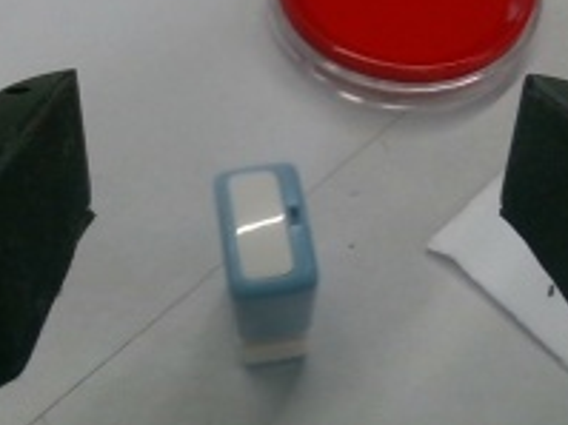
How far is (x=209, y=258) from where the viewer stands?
158mm

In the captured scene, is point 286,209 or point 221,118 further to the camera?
point 221,118

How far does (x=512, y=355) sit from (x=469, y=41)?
8.4cm

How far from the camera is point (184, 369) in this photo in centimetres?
14.8

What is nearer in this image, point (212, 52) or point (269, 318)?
point (269, 318)

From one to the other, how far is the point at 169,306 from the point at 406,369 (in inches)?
2.30

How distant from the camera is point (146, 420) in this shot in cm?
14.3

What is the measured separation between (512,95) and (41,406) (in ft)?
0.49

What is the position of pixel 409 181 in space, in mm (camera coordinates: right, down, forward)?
(33, -9, 168)

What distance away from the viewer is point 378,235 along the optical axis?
162mm

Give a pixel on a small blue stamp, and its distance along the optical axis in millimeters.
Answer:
(272, 258), 97 millimeters

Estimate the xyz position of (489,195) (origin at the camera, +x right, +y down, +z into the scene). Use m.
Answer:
(0.054, -0.005, 0.165)

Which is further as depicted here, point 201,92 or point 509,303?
point 201,92

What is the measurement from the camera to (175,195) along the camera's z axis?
16.5 centimetres

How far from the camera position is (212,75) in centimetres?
18.1

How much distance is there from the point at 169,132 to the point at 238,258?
8.5cm

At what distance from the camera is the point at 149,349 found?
14.9 cm

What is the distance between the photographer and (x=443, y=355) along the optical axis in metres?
0.15
